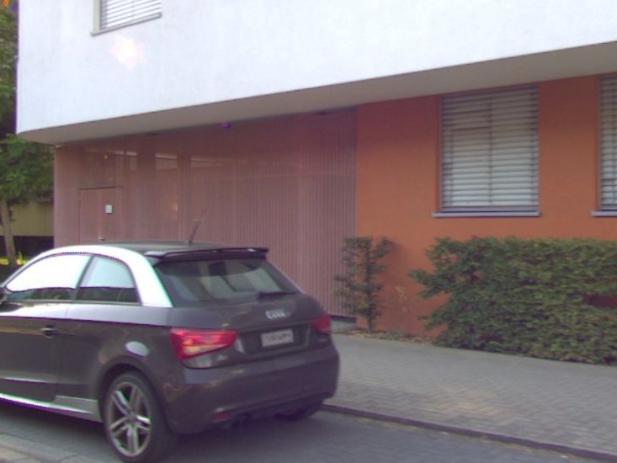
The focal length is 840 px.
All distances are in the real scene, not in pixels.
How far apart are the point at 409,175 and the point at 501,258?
225 cm

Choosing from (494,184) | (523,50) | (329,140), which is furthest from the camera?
(329,140)

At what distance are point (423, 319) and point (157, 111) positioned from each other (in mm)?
5223

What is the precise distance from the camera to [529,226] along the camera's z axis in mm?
9883

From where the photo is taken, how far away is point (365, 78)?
9749 millimetres

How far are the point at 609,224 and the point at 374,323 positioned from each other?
11.5 ft

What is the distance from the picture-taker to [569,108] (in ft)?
31.2

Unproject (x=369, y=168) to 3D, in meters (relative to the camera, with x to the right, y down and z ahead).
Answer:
(0.87, -0.86, 11.71)

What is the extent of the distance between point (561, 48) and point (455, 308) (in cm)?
364

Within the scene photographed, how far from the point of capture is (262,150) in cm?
1336

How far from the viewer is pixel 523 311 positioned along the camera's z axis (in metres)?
9.06

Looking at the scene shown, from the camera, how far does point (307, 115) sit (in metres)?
12.8

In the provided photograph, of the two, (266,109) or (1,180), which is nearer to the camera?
(266,109)

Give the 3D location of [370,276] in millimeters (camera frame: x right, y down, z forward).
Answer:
(867, 590, 11370)

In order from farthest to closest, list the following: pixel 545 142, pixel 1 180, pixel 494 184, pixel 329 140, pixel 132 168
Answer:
1. pixel 1 180
2. pixel 132 168
3. pixel 329 140
4. pixel 494 184
5. pixel 545 142

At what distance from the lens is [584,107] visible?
30.8ft

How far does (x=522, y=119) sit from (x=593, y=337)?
9.43ft

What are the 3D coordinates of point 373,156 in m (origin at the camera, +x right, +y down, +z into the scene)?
(0.93, -1.02, 11.67)

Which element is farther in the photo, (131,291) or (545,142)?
(545,142)

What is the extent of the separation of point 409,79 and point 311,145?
3143 millimetres

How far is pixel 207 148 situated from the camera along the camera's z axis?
14.4 m

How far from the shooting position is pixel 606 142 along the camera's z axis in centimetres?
931

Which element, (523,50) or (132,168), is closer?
(523,50)
